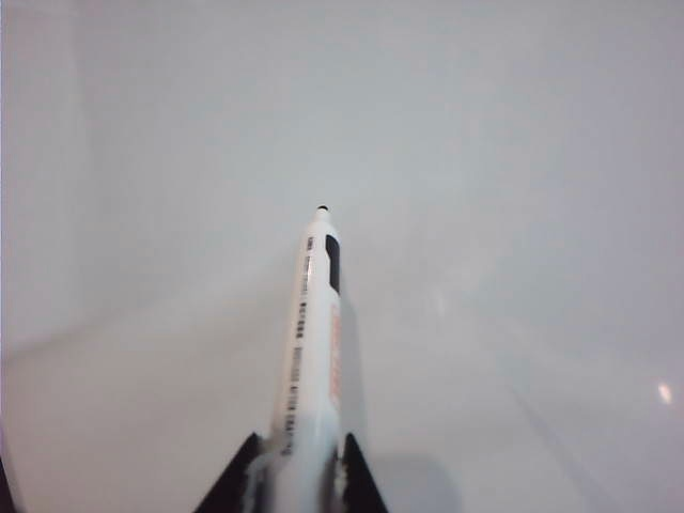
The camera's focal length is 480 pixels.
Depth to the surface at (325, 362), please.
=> 12.0 cm.
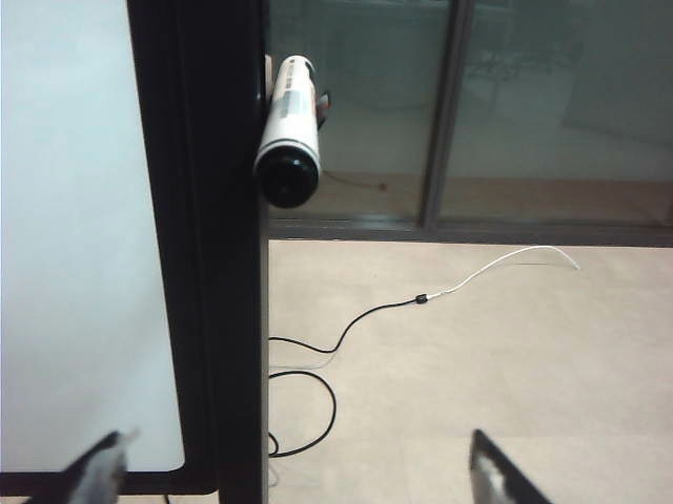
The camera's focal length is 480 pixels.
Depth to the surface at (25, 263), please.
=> 17.3 cm.
